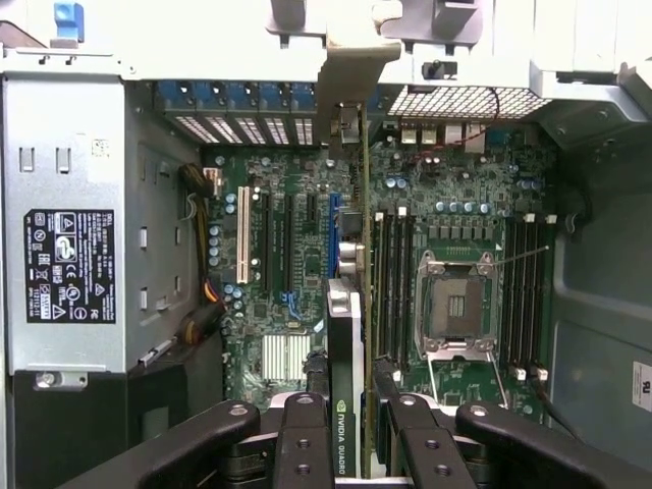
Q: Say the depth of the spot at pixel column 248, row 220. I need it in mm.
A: 356 mm
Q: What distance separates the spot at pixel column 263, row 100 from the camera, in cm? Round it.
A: 25 cm
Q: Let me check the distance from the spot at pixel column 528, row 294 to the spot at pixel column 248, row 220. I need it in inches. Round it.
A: 11 in
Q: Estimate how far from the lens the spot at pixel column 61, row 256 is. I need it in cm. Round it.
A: 22 cm
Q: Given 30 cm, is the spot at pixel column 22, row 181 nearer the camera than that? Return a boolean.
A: True
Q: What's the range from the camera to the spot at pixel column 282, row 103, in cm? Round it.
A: 26 cm
